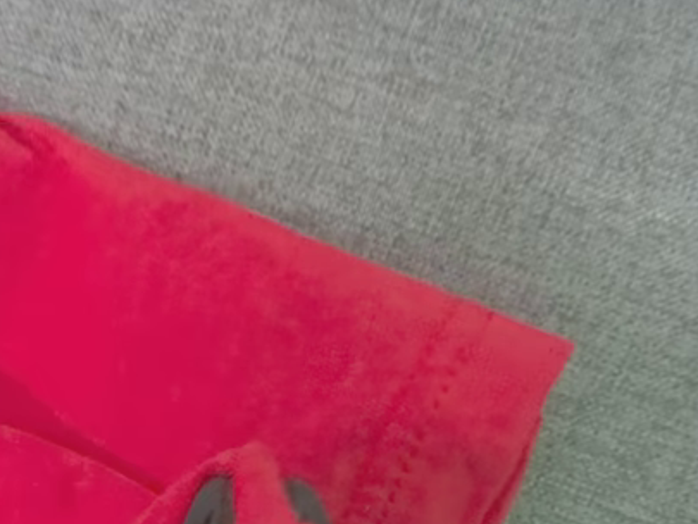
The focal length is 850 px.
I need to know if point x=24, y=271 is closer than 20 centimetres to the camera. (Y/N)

Y.

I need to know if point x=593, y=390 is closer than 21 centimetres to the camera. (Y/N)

Y.

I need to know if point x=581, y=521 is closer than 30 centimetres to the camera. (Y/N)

Y.

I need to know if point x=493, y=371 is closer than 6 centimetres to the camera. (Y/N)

N.

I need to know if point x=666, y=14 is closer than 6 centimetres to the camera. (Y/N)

N.

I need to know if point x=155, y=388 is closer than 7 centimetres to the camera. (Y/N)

N.

